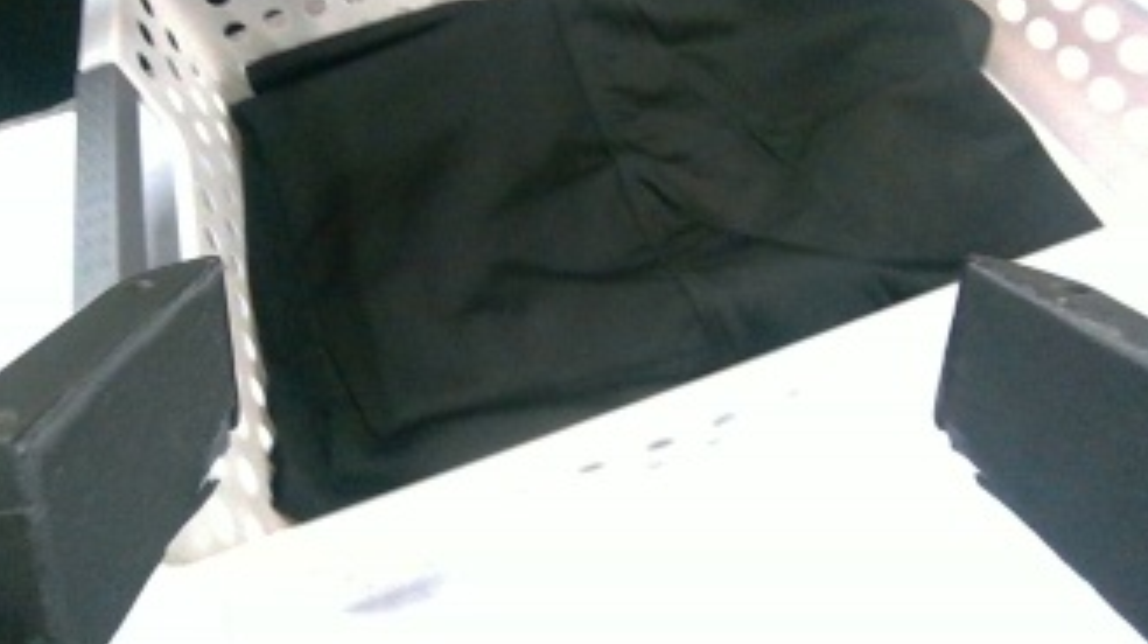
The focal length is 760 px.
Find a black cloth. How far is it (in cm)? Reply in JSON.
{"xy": [600, 180], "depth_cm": 24.1}
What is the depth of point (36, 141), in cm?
30.5
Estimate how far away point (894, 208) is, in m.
0.22
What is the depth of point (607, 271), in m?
0.22
